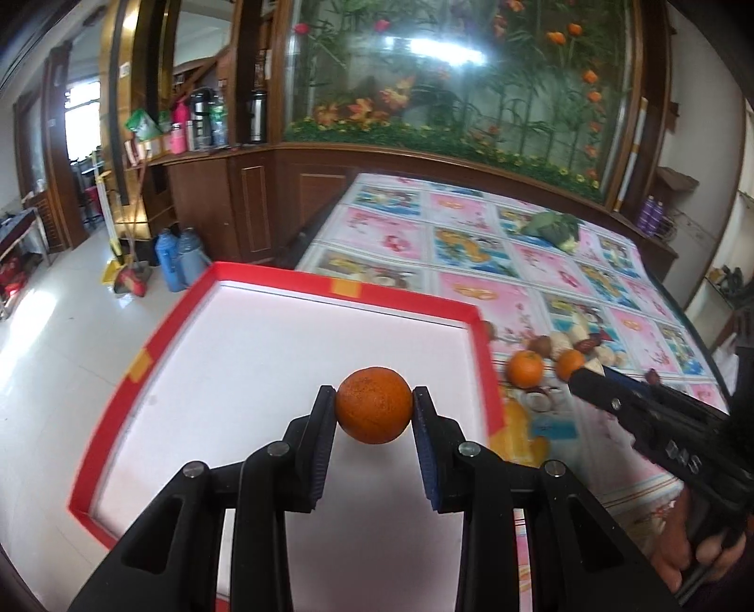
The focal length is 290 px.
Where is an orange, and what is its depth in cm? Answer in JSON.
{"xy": [372, 400], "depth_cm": 10.8}
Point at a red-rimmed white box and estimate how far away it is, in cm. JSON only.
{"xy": [239, 360], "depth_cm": 20.7}
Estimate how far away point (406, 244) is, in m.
0.40
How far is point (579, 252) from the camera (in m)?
0.50
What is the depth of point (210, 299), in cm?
25.0
